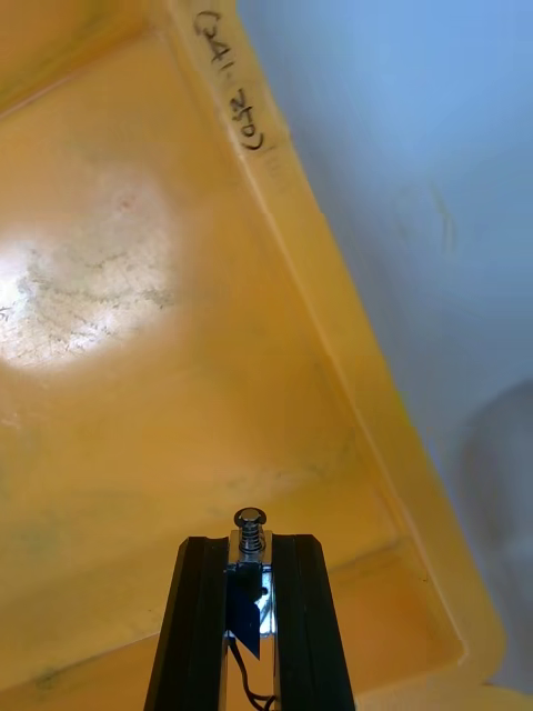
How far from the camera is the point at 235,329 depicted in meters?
0.205

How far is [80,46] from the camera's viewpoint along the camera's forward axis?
0.176 meters

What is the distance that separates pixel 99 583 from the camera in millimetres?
242

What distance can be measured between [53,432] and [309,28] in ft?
0.714

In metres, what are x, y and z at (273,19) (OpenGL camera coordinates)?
(0.007, 0.132, -0.175)

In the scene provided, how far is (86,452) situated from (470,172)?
22.4cm

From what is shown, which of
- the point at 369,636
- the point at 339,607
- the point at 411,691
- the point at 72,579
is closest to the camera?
the point at 411,691

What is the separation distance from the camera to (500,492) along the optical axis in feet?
0.735

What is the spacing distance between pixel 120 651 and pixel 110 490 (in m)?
0.106

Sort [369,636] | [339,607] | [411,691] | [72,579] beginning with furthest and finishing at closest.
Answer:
1. [72,579]
2. [339,607]
3. [369,636]
4. [411,691]

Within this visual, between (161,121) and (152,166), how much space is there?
18mm

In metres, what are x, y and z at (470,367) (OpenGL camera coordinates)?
(0.103, -0.011, -0.208)

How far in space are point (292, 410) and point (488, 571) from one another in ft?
0.473

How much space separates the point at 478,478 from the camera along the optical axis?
22.2cm

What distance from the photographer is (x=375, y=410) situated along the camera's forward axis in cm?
14.4

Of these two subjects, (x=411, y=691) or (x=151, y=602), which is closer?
(x=411, y=691)

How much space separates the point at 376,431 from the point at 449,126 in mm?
134

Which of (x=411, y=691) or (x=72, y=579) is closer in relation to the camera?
(x=411, y=691)

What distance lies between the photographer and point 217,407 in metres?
0.215

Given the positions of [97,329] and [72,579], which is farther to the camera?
[72,579]

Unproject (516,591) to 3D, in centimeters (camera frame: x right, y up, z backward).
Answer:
(14.4, -13.6, -23.8)

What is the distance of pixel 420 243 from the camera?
0.640 feet

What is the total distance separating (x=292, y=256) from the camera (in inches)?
5.24
